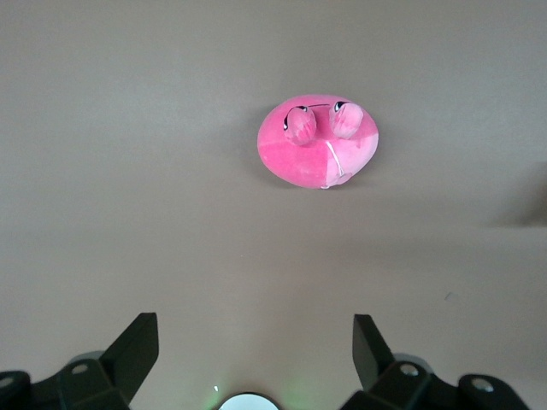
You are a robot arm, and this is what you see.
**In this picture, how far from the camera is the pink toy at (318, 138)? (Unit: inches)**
18.4 inches

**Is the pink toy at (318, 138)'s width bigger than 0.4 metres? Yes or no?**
no

